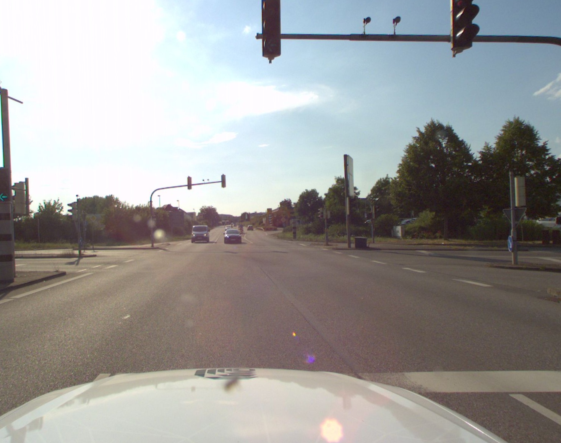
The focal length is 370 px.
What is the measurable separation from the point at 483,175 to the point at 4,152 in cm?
3130

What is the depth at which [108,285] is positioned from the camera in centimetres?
1003

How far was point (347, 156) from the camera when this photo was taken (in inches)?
1029

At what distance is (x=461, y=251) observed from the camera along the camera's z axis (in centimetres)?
2383

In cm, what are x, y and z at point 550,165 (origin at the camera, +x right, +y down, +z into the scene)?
(1849, -379, 2963)

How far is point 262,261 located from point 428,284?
342 inches

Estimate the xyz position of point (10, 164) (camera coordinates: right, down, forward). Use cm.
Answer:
(-906, -192, 1115)

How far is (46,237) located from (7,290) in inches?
1563

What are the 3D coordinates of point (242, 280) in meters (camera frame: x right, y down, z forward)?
(-1.23, 1.78, 11.29)

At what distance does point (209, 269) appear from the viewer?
46.8 ft

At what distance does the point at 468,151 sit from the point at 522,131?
140 inches

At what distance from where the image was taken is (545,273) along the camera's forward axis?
13761 millimetres

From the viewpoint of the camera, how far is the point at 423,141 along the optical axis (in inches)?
1275

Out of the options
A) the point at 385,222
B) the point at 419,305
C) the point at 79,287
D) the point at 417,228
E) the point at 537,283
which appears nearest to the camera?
the point at 419,305

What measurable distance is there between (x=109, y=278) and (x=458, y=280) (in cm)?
1049

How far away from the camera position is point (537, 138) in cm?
3114

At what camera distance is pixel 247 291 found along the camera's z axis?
9.03 meters

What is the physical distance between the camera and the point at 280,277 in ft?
39.0

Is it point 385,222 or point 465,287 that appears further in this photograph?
point 385,222

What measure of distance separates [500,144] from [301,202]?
144 feet

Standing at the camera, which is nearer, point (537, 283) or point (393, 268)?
point (537, 283)

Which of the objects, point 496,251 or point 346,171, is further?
point 346,171

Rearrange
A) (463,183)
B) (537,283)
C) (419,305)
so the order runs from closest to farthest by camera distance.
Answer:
(419,305)
(537,283)
(463,183)
